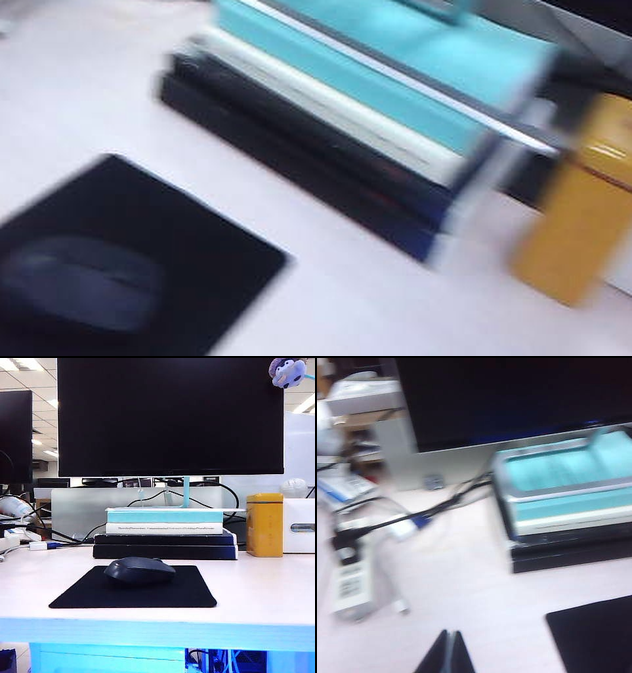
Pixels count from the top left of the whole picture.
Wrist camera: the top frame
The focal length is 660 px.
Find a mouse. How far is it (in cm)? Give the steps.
Position in the image: (74, 285)
Edge pixels: (69, 329), (87, 239)
Size in the image = √((87 - 69)² + (329 - 239)²) = 92 px
Real size ≈ 5.5 cm
Distance from the camera = focal length · real size / size in the image = 660 · 5.5 / 92 = 39.5 cm
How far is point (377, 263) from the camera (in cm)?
49.4
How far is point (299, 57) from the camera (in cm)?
54.9
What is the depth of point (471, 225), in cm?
54.5
